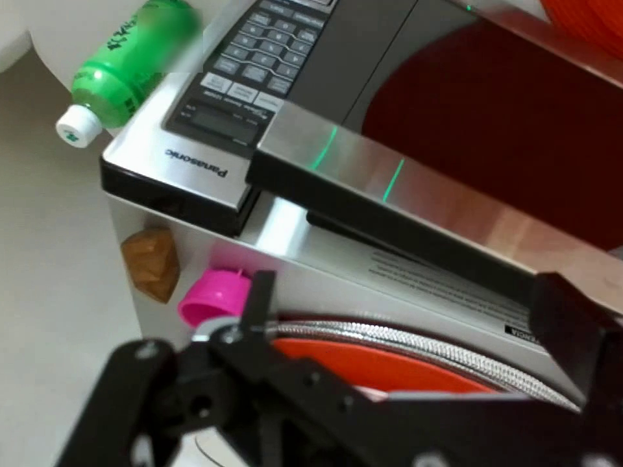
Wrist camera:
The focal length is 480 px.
In this photo, of the point at <576, 321> and the microwave near <322, 283>, the one closer to the camera is the point at <576, 321>.
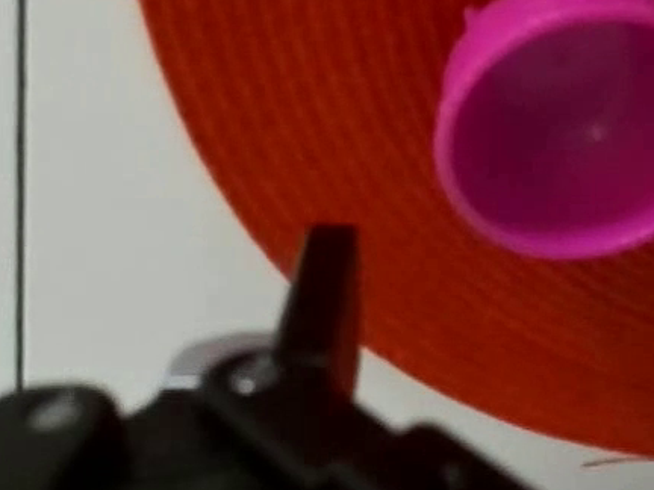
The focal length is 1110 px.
In this photo, of the point at <539, 448> and the point at <636, 12>, the one closer to the camera is the point at <636, 12>.
